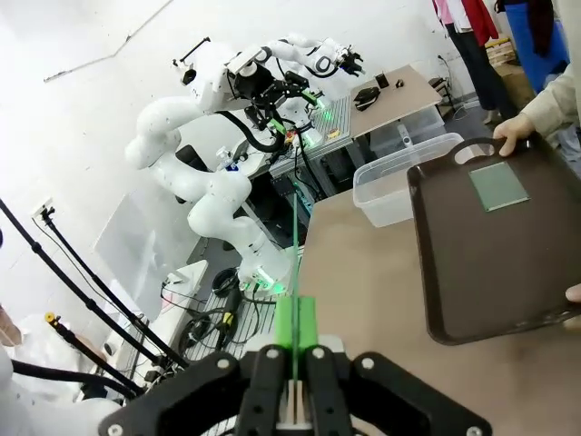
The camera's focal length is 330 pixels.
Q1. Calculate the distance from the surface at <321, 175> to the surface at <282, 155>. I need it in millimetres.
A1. 300 millimetres.

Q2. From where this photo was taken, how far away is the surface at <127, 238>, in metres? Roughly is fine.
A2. 1.21 metres.

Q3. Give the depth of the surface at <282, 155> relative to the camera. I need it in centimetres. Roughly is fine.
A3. 214 centimetres.

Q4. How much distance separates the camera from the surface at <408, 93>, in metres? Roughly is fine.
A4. 1.89 metres.

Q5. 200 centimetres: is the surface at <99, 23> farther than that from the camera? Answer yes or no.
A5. Yes.

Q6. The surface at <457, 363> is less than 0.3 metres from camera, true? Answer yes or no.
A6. No.

